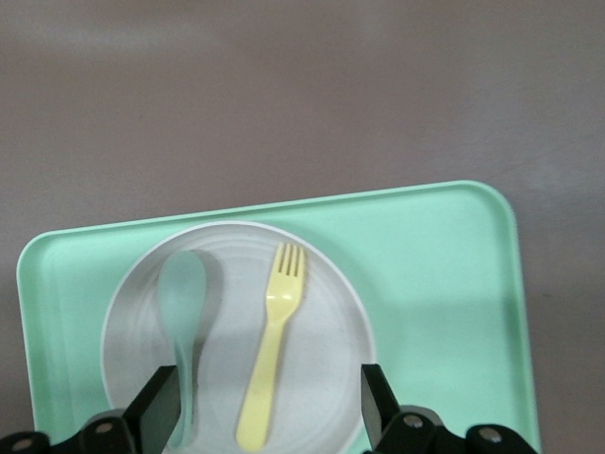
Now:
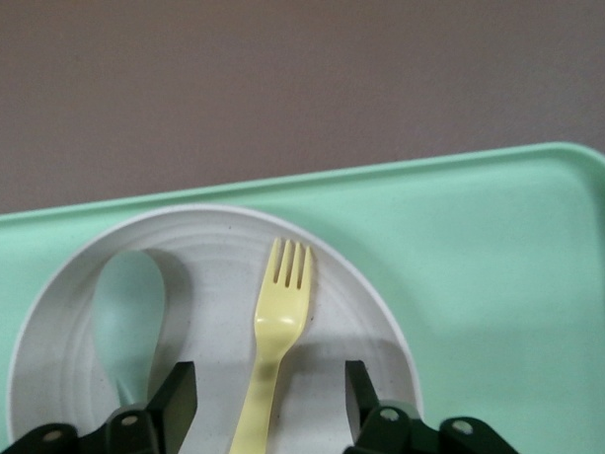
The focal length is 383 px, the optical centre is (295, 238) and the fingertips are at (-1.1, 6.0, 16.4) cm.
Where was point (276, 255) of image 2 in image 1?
[281, 254]
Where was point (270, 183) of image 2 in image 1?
[277, 205]
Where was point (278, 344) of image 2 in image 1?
[282, 314]
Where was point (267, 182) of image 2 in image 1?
[275, 204]
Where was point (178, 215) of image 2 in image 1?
[214, 227]
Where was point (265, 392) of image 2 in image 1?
[272, 347]
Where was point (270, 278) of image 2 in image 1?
[277, 270]
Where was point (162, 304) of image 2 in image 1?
[204, 288]
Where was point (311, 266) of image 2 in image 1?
[304, 262]
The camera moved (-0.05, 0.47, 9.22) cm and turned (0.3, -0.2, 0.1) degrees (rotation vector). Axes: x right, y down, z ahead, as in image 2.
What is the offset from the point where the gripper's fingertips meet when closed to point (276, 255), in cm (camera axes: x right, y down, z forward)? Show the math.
In image 1: (281, 254)
Lens distortion: small
Corrected for the turn = (281, 254) rotated by (-0.3, 0.2, -0.1) degrees = (282, 256)
Shift in x = 282 - 276 = 6 px, too small to triangulate
Estimated depth ≈ 18.4 cm
Right of the camera = (x - centre x) · depth / focal length = (276 - 295) · 18.4 / 383 = -0.9 cm
Down from the camera = (y - centre y) · depth / focal length = (255 - 238) · 18.4 / 383 = 0.8 cm
Offset = (right, down, depth) - fingertips = (-0.9, 0.8, 18.4) - (-1.1, 6.0, 16.4) = (0.2, -5.2, 2.0) cm
Between the fingers? no
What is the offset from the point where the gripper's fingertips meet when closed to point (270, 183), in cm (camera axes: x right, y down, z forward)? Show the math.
In image 1: (277, 205)
Lens distortion: small
Corrected for the turn = (277, 205) rotated by (-0.3, 0.2, -0.1) degrees = (278, 207)
Shift in y = 207 - 183 = 24 px
Pixels from centre = 207 - 238 = -31 px
Depth = (focal length · move down - pixels from centre · move ahead) / shift = (383 · 0.47 - (-31) · 9.22) / 24 = (180.01 - (-285.82)) / 24 = 465.83 / 24 = 19.4 cm
Right of the camera = (x - centre x) · depth / focal length = (270 - 295) · 19.4 / 383 = -1.3 cm
Down from the camera = (y - centre y) · depth / focal length = (183 - 238) · 19.4 / 383 = -2.8 cm
Offset = (right, down, depth) - fingertips = (-1.3, -2.8, 19.4) - (-1.1, 6.0, 16.4) = (-0.2, -8.8, 3.0) cm
Between the fingers? no
